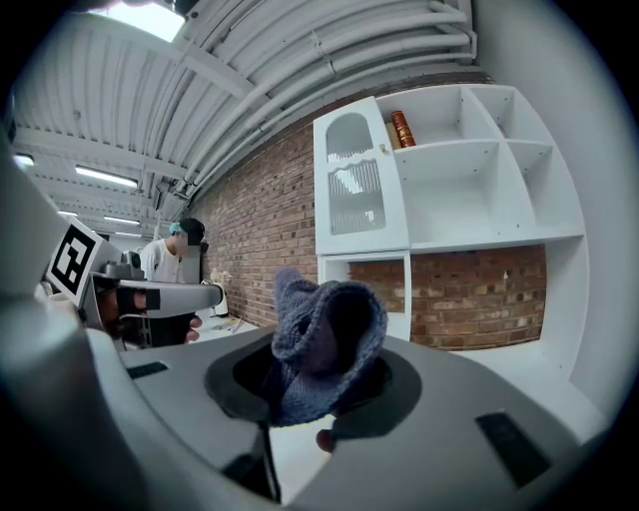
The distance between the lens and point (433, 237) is 538 millimetres.
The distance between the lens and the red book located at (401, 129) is 459 millimetres.
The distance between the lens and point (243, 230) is 1345 millimetres.
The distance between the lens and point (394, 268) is 675 millimetres.
